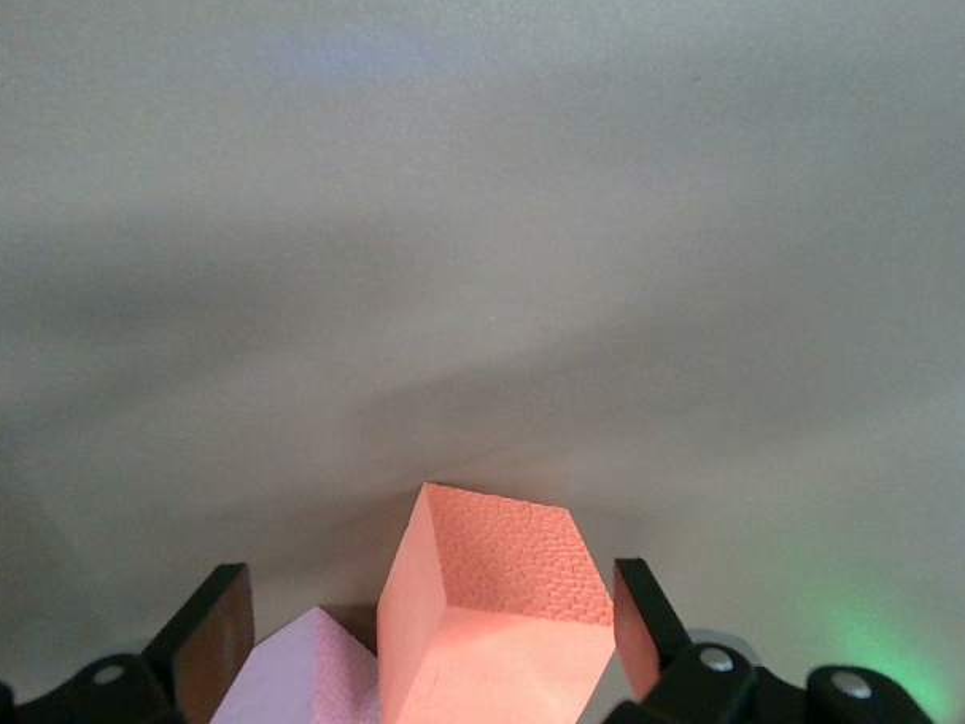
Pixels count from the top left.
> Tell me if the tool tip is pointed at the orange block at column 495, row 611 with no more than 0.5in of miss. Reply YES or NO.
NO
> To get the pink block at column 307, row 675 straight ahead of the gripper, up or down in its camera view?
down
> how far in front of the tool tip is the orange block at column 495, row 611, along the approach
(Unit: inches)
approximately 0.3in
> Is the gripper more to the left than the pink block at column 307, row 675 is? Reply YES or NO.
NO
